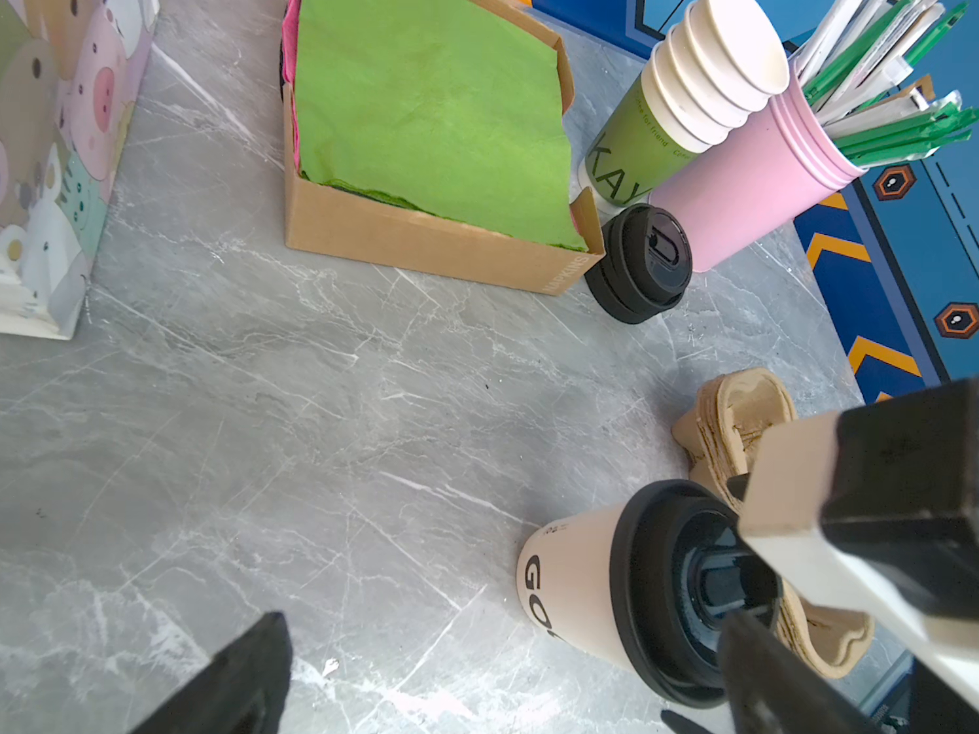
Input: How far forward of the tool tip is the box near (346, 224), along the tool axis?
Output: 19.9 centimeters
Input: How far forward of the tool tip is the green napkin near (428, 96), along the tool axis?
Output: 28.0 centimeters
Input: For the next grasp on the box near (346, 224), shift left or shift right?
Output: left
Input: Estimate how far the green napkin near (428, 96) sits to the left or right of the gripper tips.
Output: left: 5.3 centimeters
